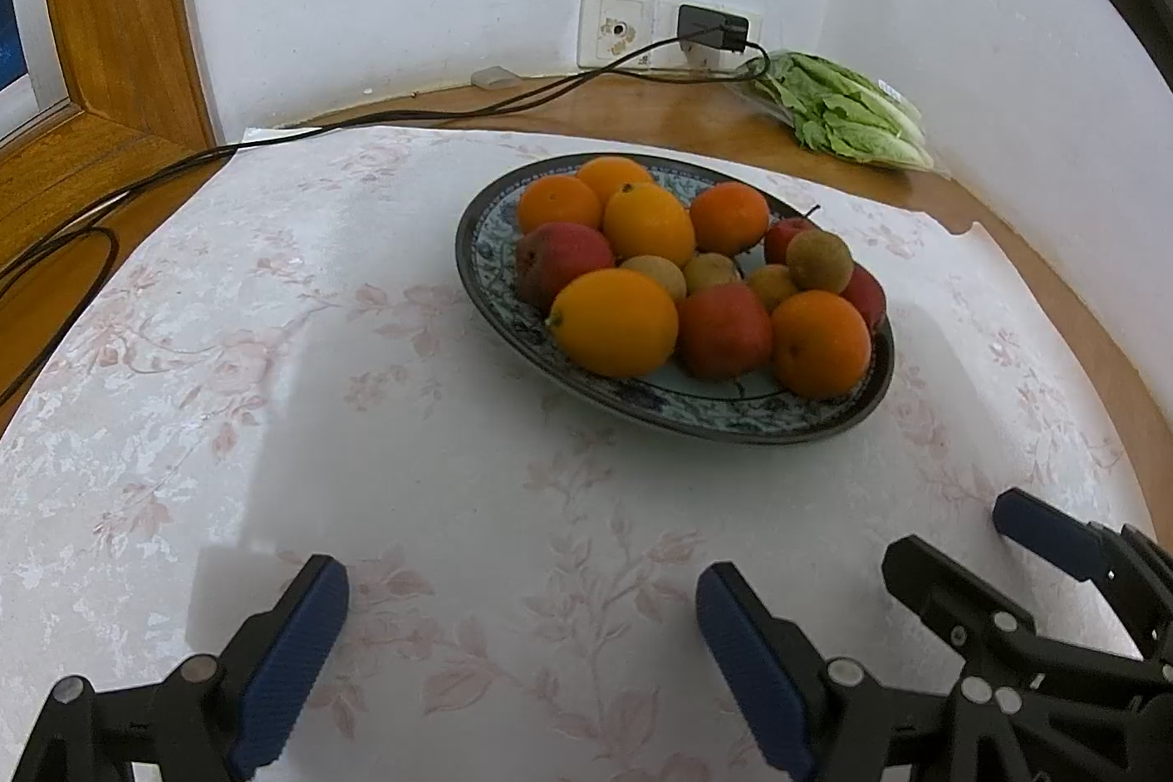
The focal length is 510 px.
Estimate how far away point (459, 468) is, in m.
0.139
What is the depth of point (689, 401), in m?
0.149
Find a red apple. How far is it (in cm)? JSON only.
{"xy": [552, 255], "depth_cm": 15.0}
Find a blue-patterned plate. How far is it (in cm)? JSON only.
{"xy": [750, 409], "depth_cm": 14.9}
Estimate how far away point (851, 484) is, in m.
0.141
